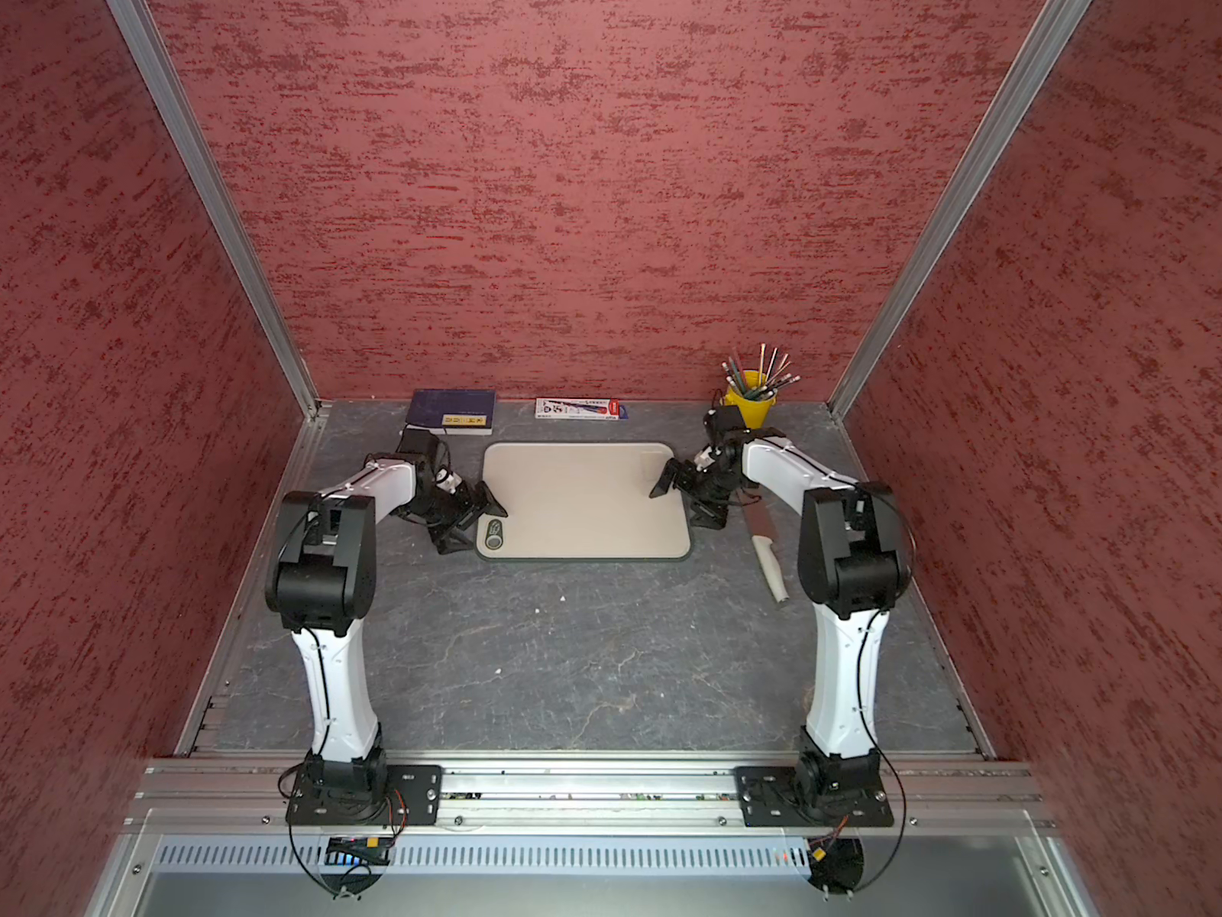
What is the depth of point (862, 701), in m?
0.632
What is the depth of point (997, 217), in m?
0.840
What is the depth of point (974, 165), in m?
0.849
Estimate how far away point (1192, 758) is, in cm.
58.2
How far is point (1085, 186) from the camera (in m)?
0.698
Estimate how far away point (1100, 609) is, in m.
0.679
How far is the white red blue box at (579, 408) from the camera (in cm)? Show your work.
Edges: (531, 408), (627, 408)
Physical size: about 21.1 cm
Apparent size = 627 - 531 = 96 px
Focal length: about 550 px
Distance from the camera = focal length * physical size / apparent size = 550 * 21.1 / 96 = 120.9 cm
